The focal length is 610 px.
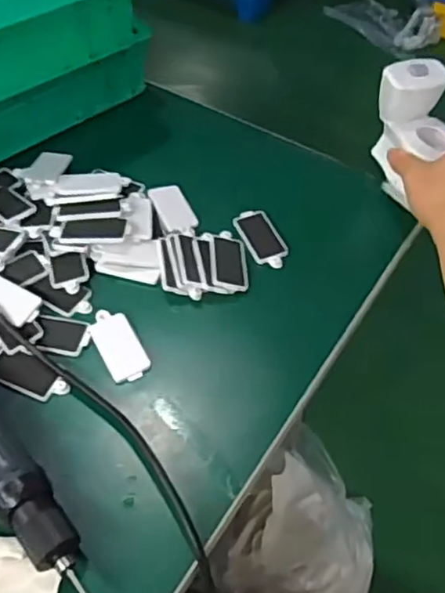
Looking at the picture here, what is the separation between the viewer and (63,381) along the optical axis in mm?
497

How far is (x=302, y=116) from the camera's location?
2238 millimetres

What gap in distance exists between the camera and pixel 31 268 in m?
0.554

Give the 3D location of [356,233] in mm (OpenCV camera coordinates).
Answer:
(155, -73, 695)

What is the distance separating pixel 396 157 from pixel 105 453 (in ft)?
1.184

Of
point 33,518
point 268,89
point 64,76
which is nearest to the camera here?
point 33,518

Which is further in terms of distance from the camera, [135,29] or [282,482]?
[282,482]

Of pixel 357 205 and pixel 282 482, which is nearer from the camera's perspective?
pixel 357 205

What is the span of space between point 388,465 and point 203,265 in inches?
29.50

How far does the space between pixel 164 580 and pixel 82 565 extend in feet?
0.181

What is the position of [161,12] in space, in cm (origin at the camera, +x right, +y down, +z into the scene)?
(-24.2, -113.2, 241.1)

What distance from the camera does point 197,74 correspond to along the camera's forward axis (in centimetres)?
237.9

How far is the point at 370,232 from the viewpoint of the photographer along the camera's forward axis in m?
0.693

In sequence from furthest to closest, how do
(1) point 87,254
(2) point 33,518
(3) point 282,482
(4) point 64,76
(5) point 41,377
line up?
(3) point 282,482, (4) point 64,76, (1) point 87,254, (5) point 41,377, (2) point 33,518

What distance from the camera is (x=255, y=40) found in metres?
2.213

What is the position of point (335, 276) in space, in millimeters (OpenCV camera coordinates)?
(132, -24, 703)

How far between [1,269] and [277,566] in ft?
1.942

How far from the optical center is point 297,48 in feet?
7.073

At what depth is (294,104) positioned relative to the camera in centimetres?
223.3

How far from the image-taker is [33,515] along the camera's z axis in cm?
41.0

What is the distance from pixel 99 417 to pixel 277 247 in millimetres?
223

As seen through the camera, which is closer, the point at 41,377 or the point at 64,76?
the point at 41,377

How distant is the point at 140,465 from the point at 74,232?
0.222 meters
